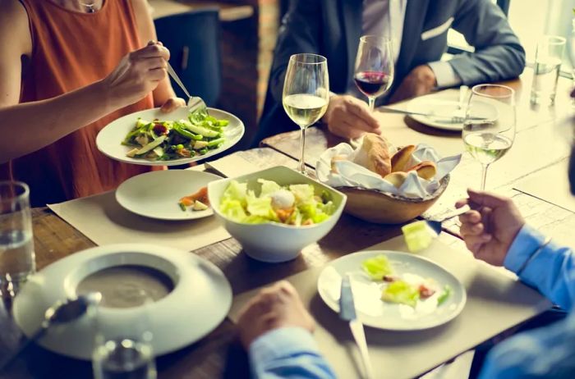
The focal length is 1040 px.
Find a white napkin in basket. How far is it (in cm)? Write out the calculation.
Pixel: (373, 180)
Opposite edges: (315, 168), (450, 171)
Size in the image = √((450 − 315)² + (171 − 168)²) = 135 px
Actual size ≈ 21.9 cm
Depth = focal length × actual size ÷ size in the image = 1040 × 21.9 ÷ 135 = 168.7 cm
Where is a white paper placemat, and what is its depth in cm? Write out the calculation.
Pixel: (135, 226)
Opposite edges: (48, 206), (228, 237)
Size in the image = √((228 − 48)² + (237 − 206)²) = 183 px
Actual size ≈ 29.5 cm
Depth = focal length × actual size ÷ size in the image = 1040 × 29.5 ÷ 183 = 167.7 cm
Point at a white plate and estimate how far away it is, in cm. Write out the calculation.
Pixel: (161, 316)
Opposite edges: (15, 306), (230, 294)
Size in the image = √((230 − 15)² + (306 − 294)²) = 215 px
Actual size ≈ 28.9 cm
Depth = focal length × actual size ÷ size in the image = 1040 × 28.9 ÷ 215 = 139.8 cm
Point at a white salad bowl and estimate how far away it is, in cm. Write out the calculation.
Pixel: (275, 233)
Opposite edges: (214, 213), (334, 223)
Size in the image = √((334 − 214)² + (223 − 213)²) = 120 px
Actual size ≈ 17.7 cm
Depth = focal length × actual size ÷ size in the image = 1040 × 17.7 ÷ 120 = 153.4 cm
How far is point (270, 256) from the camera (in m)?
1.563
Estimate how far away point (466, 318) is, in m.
1.463
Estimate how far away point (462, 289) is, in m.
1.495
